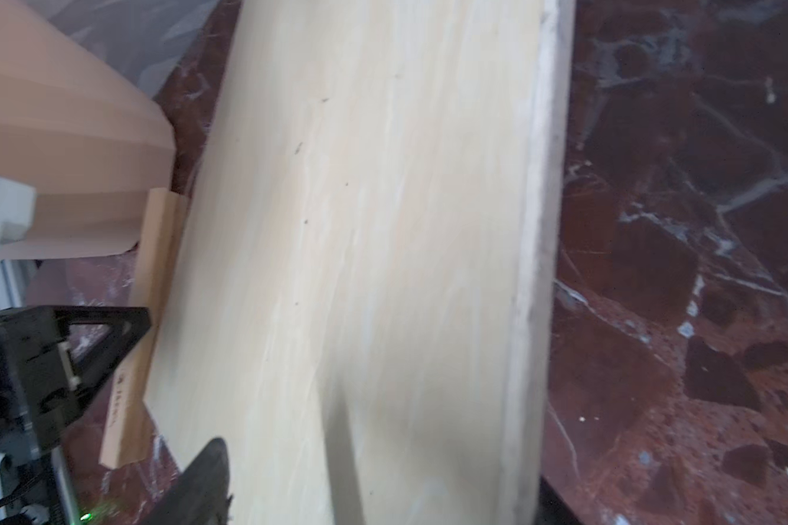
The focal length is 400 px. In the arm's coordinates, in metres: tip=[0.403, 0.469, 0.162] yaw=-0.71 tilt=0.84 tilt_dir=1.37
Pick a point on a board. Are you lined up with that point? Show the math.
Board: at (353, 345)
Going straight down, the gripper lands at: (365, 450)
Gap right in the image ~ -0.007 m
Gap up in the image ~ 0.024 m
Image right, in the arm's axes = (cos(yaw), sin(yaw)) = (cos(-0.71), sin(-0.71)) = (0.758, -0.652)
Image up, in the arm's axes = (-sin(yaw), cos(yaw)) = (0.652, 0.758)
Move = gap right * image right + gap up * image up = -0.007 * (0.758, -0.652) + 0.024 * (0.652, 0.758) = (0.010, 0.023) m
New position = tip + move = (0.403, 0.469) + (0.010, 0.023) = (0.413, 0.492) m
Distance to move = sqrt(0.010**2 + 0.023**2) = 0.025 m
Lined up (within 0.02 m)? 0.025 >= 0.02, so no
